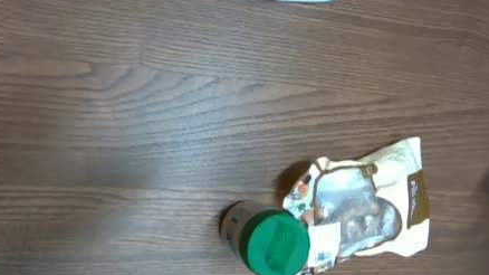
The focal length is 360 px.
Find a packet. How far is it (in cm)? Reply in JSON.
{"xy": [357, 200], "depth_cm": 44.5}
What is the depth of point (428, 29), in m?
0.474
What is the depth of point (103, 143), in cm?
36.8
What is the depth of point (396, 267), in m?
0.490
